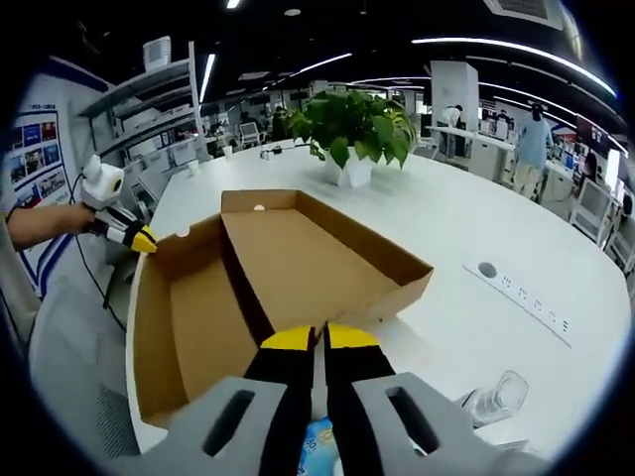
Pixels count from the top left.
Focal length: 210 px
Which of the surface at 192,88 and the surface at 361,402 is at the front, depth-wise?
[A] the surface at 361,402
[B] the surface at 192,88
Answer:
[A]
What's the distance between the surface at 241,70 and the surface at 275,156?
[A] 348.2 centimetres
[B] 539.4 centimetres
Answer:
[B]
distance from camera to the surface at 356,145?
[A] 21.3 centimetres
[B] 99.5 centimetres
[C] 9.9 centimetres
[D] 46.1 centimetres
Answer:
[D]
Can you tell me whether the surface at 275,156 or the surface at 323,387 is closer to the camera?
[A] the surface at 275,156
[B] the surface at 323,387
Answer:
[B]
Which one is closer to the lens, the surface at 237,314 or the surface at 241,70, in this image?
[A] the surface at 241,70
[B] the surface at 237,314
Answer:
[B]
